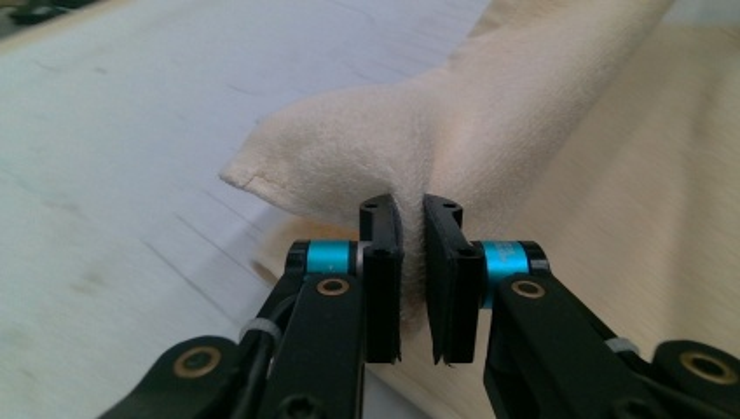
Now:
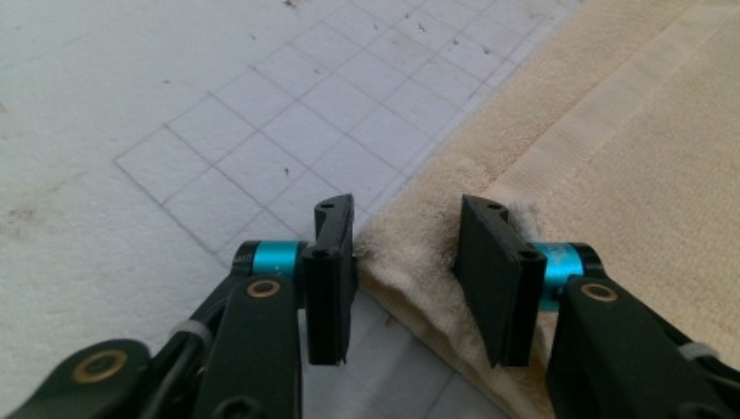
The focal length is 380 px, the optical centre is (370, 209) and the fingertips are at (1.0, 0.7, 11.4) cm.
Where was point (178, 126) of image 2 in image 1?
[186, 216]
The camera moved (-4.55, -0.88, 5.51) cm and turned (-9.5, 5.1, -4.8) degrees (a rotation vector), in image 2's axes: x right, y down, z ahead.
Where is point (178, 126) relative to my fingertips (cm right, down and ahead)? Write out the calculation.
Match in image 1: (186, 216)
Lens distortion: small
Without the rotation = (186, 216) rotated by (9.5, -5.1, 4.8) degrees = (142, 133)
Shift in x = 142 - 178 = -36 px
Pixels from centre = 142 - 370 = -228 px
Depth = (focal length · move right - pixels from centre · move ahead) / shift = (380 · (-4.55) - (-228) · 5.51) / (-36) = (-1729 - (-1256.28)) / (-36) = -472.72 / (-36) = 13.1 cm
Right of the camera = (x - centre x) · depth / focal length = (178 - 370) · 13.1 / 380 = -6.6 cm
Down from the camera = (y - centre y) · depth / focal length = (126 - 209) · 13.1 / 380 = -2.9 cm
From the fingertips = (right, down, depth) - fingertips = (-6.6, -2.9, 13.1) - (1.0, 0.7, 11.4) = (-7.6, -3.6, 1.7) cm
If I closed now, would that point be between the fingertips? no
